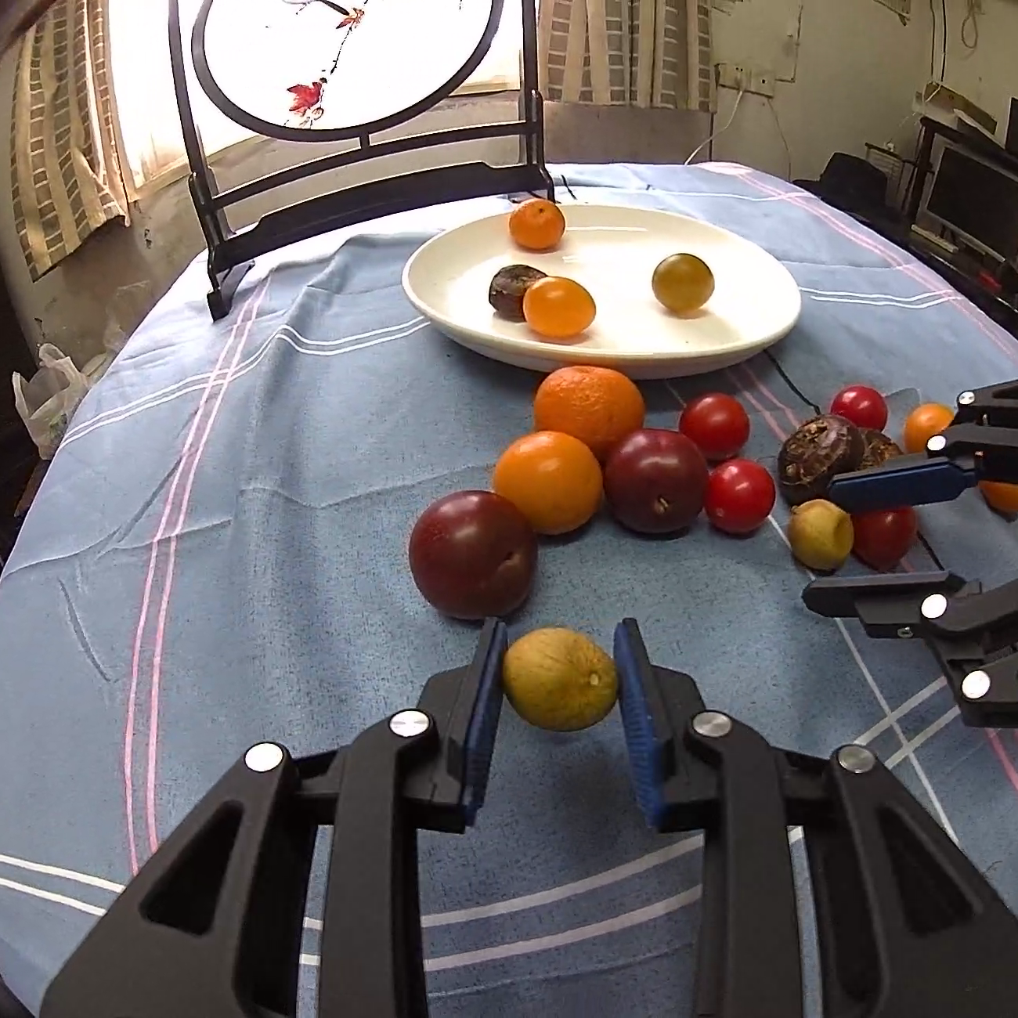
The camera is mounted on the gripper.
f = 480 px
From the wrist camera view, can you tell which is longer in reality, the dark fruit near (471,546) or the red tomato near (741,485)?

the dark fruit

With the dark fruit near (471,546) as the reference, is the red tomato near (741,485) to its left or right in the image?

right

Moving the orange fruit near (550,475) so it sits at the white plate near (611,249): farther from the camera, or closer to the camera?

farther

